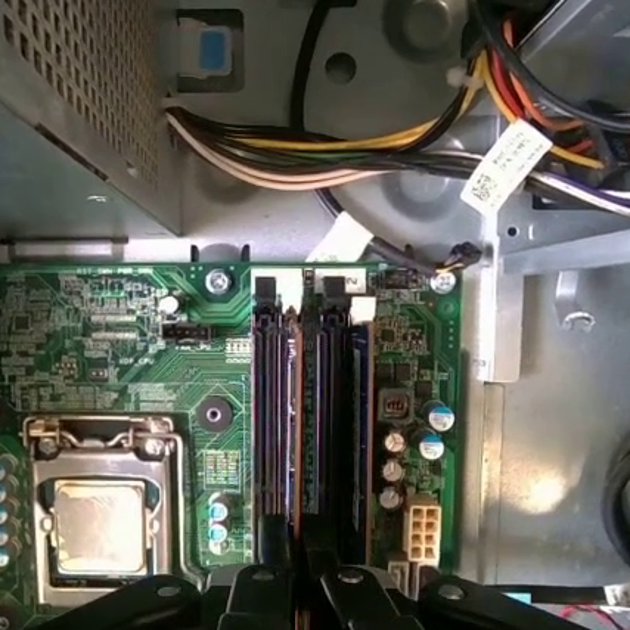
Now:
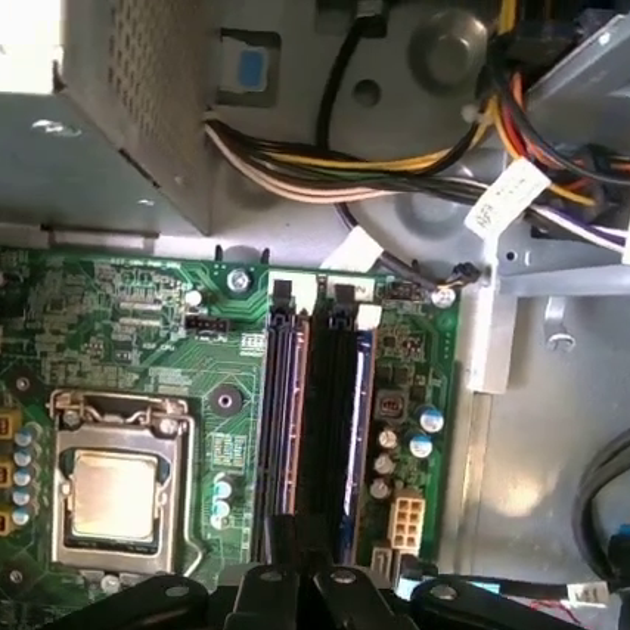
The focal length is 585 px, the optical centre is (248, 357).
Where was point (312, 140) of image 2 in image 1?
[285, 123]
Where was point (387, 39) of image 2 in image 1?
[358, 6]
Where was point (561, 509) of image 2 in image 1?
[589, 503]
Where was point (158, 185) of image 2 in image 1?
[104, 175]
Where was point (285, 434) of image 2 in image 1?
[282, 445]
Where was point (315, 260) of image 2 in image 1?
[299, 253]
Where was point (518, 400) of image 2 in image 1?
[533, 388]
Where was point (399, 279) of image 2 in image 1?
[392, 266]
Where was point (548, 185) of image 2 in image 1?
[549, 148]
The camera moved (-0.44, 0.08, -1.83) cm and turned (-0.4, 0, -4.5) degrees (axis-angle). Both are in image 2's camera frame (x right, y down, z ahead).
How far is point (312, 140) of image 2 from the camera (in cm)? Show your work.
In image 1: (285, 123)
Lens distortion: small
Without the rotation = (285, 123) rotated by (0.4, 0, 4.5) degrees = (304, 122)
Shift in y = 122 - 140 = -18 px
Pixels from centre = 122 - 357 = -235 px
Depth = (focal length * move down - pixels from centre * move ahead) / shift = (585 * 0.08 - (-235) * (-1.83)) / (-18) = (46.8 - 430.05) / (-18) = -383.25 / (-18) = 21.3 cm
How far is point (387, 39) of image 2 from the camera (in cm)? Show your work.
In image 1: (358, 6)
Lens distortion: small
Without the rotation = (358, 6) rotated by (0.4, 0, 4.5) degrees = (386, 10)
Shift in y = 10 - 39 = -29 px
Pixels from centre = 10 - 357 = -347 px
Depth = (focal length * move down - pixels from centre * move ahead) / shift = (585 * 0.08 - (-347) * (-1.83)) / (-29) = (46.8 - 635.01) / (-29) = -588.21 / (-29) = 20.3 cm
